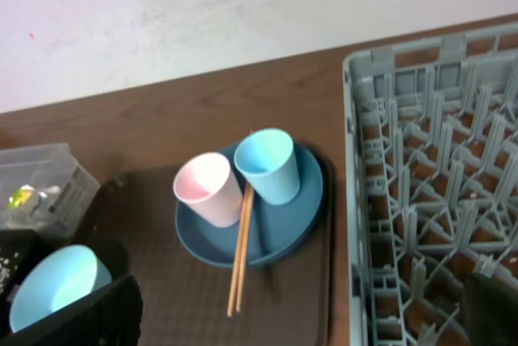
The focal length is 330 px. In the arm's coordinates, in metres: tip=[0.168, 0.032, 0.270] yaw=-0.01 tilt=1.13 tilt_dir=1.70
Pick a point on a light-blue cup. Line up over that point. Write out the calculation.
Light-blue cup: at (263, 157)
Where the gripper would land: below the picture
Error right in the picture ≈ -0.106 m
Error up in the picture ≈ 0.277 m
Picture right, in the arm's axes = (cos(yaw), sin(yaw)) = (cos(-0.01), sin(-0.01)) = (1.000, -0.010)
Picture up, in the arm's axes = (-sin(yaw), cos(yaw)) = (0.010, 1.000)
Move = error right * picture right + error up * picture up = -0.106 * (1.000, -0.010) + 0.277 * (0.010, 1.000) = (-0.103, 0.278) m
Target = tip + move = (0.168, 0.032) + (-0.103, 0.278) = (0.065, 0.310) m
Distance to move = sqrt((-0.103)^2 + 0.278^2) = 0.296 m
Already lined up (within 0.02 m)? 0.296 >= 0.02, so no
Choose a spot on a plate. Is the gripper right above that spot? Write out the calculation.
Plate: at (281, 223)
Where the gripper would land: below the picture
Error right in the picture ≈ -0.094 m
Error up in the picture ≈ 0.202 m
Picture right, in the arm's axes = (cos(yaw), sin(yaw)) = (cos(-0.01), sin(-0.01)) = (1.000, -0.010)
Picture up, in the arm's axes = (-sin(yaw), cos(yaw)) = (0.010, 1.000)
Move = error right * picture right + error up * picture up = -0.094 * (1.000, -0.010) + 0.202 * (0.010, 1.000) = (-0.092, 0.203) m
Target = tip + move = (0.168, 0.032) + (-0.092, 0.203) = (0.076, 0.235) m
Distance to move = sqrt((-0.092)^2 + 0.203^2) = 0.223 m
Lined up (within 0.02 m)? 0.223 >= 0.02, so no
